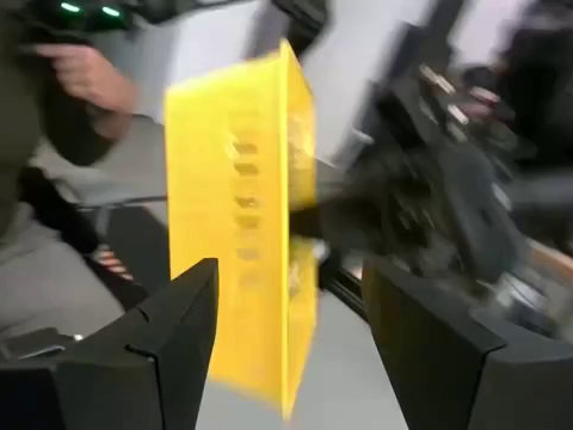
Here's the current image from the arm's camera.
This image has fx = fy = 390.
Query: Report the depth value at point 344,286. In m, please.
Result: 0.676
Query: Tell me the distance from the viewpoint to point 188,407. In m, please.
Result: 0.075
Query: Give me the range from the camera to point 314,342. In m, please.
Result: 0.529
